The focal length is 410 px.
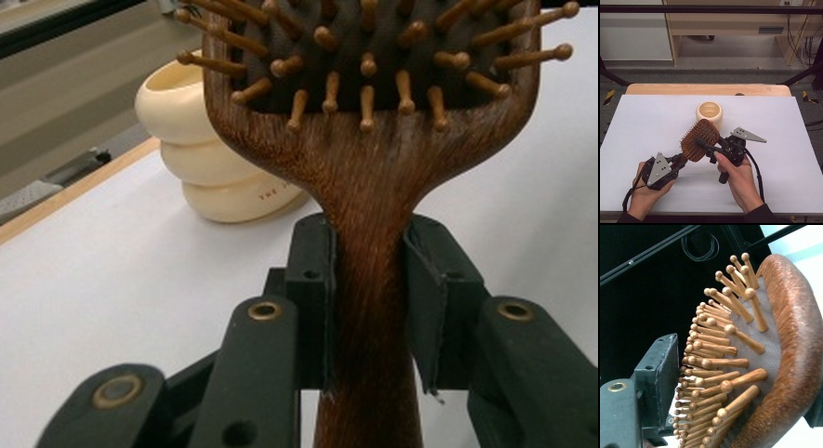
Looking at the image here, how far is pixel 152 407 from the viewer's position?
0.055 m

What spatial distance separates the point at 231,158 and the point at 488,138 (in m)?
0.188

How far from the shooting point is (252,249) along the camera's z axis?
268 millimetres

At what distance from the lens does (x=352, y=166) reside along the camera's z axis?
0.286 feet

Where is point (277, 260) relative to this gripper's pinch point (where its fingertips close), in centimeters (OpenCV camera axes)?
(-3.1, 1.6, 14.0)

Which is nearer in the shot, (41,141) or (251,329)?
(251,329)

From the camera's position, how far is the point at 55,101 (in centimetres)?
125.1

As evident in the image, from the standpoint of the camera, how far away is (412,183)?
86 millimetres

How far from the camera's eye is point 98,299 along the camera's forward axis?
0.902 ft

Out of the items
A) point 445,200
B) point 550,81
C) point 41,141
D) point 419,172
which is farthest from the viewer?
point 41,141

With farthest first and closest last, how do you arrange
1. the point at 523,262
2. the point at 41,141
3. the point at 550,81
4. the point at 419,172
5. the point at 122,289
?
the point at 41,141 → the point at 550,81 → the point at 122,289 → the point at 523,262 → the point at 419,172

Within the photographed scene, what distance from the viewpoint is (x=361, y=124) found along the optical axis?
3.19 inches

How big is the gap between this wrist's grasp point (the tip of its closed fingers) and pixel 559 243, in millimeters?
146

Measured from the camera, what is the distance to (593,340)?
158 millimetres

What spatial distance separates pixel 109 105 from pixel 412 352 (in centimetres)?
148.3

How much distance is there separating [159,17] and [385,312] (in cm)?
152.2

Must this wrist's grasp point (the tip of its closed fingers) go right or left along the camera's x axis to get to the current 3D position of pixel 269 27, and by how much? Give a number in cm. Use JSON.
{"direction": "left", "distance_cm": 2.4}

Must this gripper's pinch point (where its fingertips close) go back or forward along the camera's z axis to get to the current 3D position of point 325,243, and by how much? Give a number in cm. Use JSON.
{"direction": "back", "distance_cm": 2.6}

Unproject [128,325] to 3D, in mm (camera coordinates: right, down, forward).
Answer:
(-101, 61, 247)

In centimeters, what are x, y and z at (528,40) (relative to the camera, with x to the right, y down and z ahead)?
(4.8, -3.8, 8.1)

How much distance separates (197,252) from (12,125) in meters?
1.224

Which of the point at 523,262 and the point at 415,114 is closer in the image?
the point at 415,114

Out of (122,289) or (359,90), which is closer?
(359,90)

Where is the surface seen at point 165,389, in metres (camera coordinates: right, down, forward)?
(-0.019, 0.024, 0.060)

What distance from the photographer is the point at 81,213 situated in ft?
1.237

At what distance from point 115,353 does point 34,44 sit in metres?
0.955

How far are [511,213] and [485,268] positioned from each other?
0.045 metres
